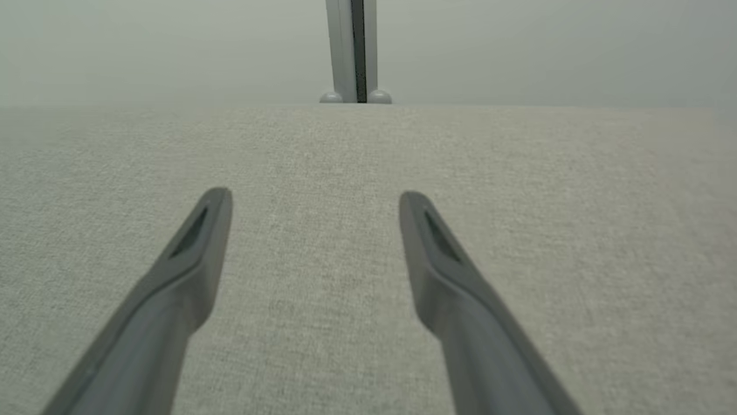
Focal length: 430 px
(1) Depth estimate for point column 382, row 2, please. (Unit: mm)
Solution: It's roughly 589mm from the lens.
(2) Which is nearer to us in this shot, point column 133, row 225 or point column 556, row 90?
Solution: Point column 133, row 225 sits closer.
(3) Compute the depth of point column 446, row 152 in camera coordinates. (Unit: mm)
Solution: About 298mm from the camera.
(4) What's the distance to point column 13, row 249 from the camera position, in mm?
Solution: Close to 225mm.
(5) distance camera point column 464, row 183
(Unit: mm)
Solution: Point column 464, row 183 sits about 265mm away.
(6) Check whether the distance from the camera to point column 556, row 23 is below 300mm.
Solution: no
